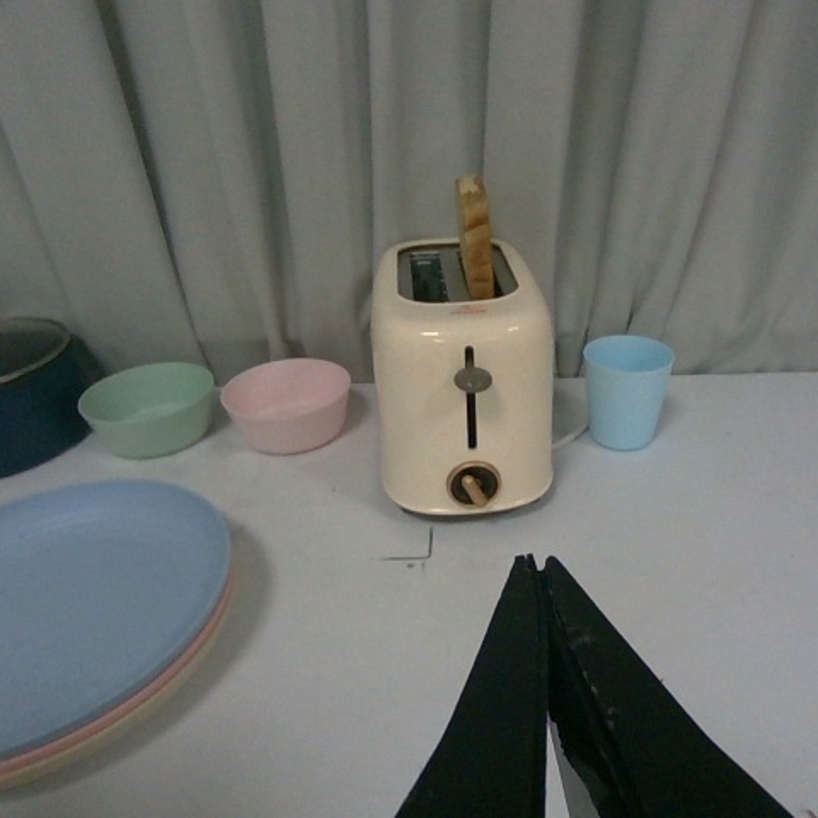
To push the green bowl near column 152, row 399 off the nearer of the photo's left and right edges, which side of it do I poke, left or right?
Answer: Right.
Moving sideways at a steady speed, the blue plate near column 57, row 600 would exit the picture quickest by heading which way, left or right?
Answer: Left.
